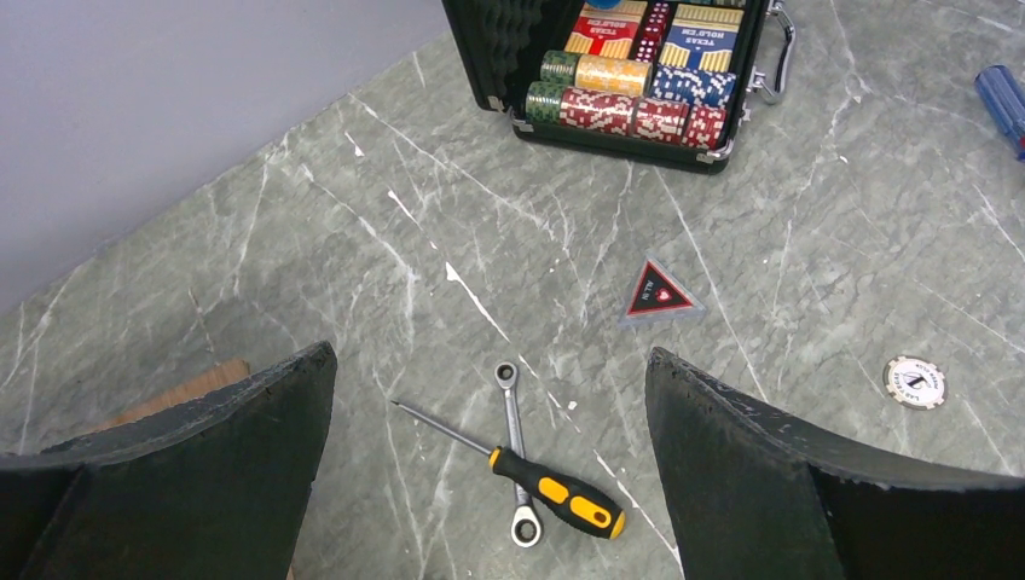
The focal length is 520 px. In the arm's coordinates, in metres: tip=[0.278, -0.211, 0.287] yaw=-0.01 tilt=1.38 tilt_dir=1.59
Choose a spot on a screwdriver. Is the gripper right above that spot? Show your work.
Screwdriver: pixel (585, 508)
Spot straight below the gripper: (556, 483)
Gap right in the image ≈ 0.019 m
Gap up in the image ≈ -0.017 m
Image right, in the arm's axes = (cos(yaw), sin(yaw)) = (cos(-0.01), sin(-0.01)) = (1.000, -0.010)
Image up, in the arm's axes = (-sin(yaw), cos(yaw)) = (0.010, 1.000)
Move = gap right × image right + gap up × image up = 0.019 × (1.000, -0.010) + (-0.017) × (0.010, 1.000) = (0.019, -0.017) m
New position = tip + move = (0.278, -0.211) + (0.019, -0.017) = (0.297, -0.228) m
Length of the move = √(0.019² + (-0.017)²) = 0.025 m
Lined up (within 0.02 m)? 0.025 ≥ 0.02, so no
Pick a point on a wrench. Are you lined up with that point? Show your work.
Wrench: pixel (525, 518)
Spot straight below the gripper: (556, 483)
Gap right in the image ≈ -0.026 m
Gap up in the image ≈ -0.021 m
Image right, in the arm's axes = (cos(yaw), sin(yaw)) = (cos(-0.01), sin(-0.01)) = (1.000, -0.010)
Image up, in the arm's axes = (-sin(yaw), cos(yaw)) = (0.010, 1.000)
Move = gap right × image right + gap up × image up = -0.026 × (1.000, -0.010) + (-0.021) × (0.010, 1.000) = (-0.026, -0.021) m
New position = tip + move = (0.278, -0.211) + (-0.026, -0.021) = (0.252, -0.232) m
Length of the move = √((-0.026)² + (-0.021)²) = 0.033 m
Lined up (within 0.02 m)? 0.033 ≥ 0.02, so no
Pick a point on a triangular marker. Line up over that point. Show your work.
Triangular marker: pixel (660, 301)
Spot straight below the gripper: (556, 483)
Gap right in the image ≈ 0.089 m
Gap up in the image ≈ 0.145 m
Image right, in the arm's axes = (cos(yaw), sin(yaw)) = (cos(-0.01), sin(-0.01)) = (1.000, -0.010)
Image up, in the arm's axes = (-sin(yaw), cos(yaw)) = (0.010, 1.000)
Move = gap right × image right + gap up × image up = 0.089 × (1.000, -0.010) + 0.145 × (0.010, 1.000) = (0.090, 0.144) m
New position = tip + move = (0.278, -0.211) + (0.090, 0.144) = (0.368, -0.067) m
Length of the move = √(0.090² + 0.144²) = 0.170 m
Lined up before the move (within 0.02 m)? 0.170 ≥ 0.02, so no
